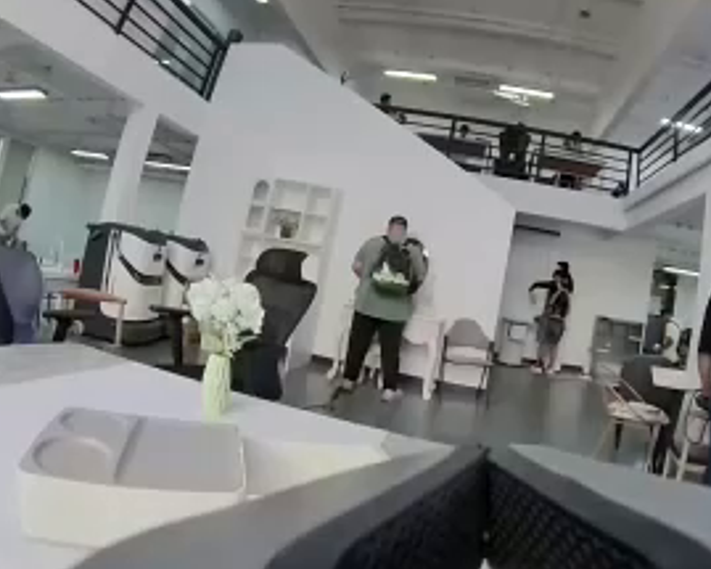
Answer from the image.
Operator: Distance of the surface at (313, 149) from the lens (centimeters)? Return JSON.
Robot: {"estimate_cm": 448.5}
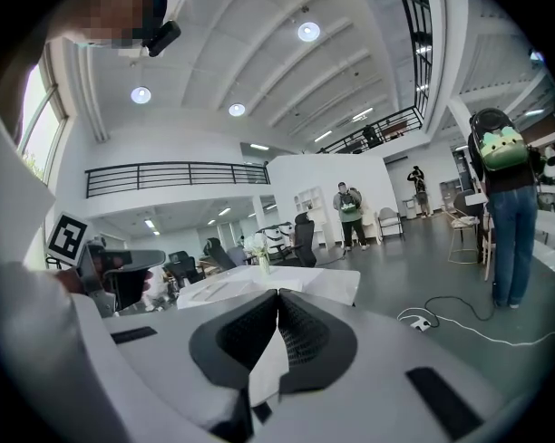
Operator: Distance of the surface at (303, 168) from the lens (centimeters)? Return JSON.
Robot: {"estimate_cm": 432.2}
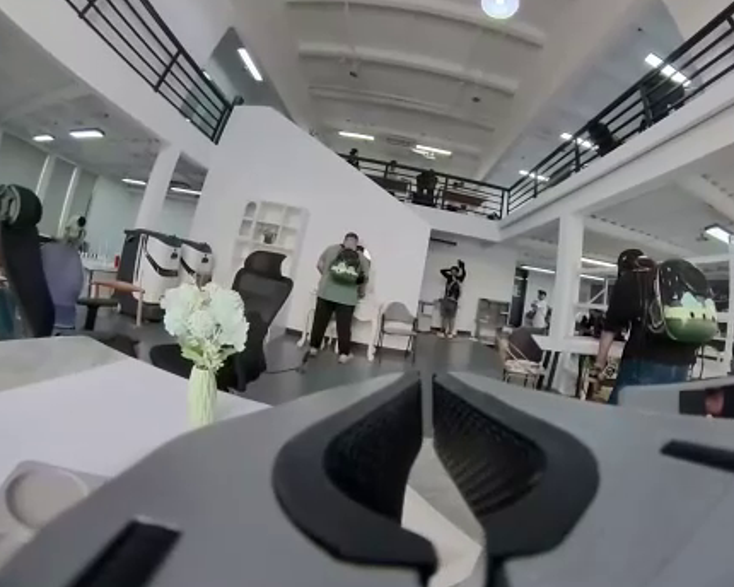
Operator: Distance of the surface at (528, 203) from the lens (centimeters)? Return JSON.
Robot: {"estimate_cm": 389.3}
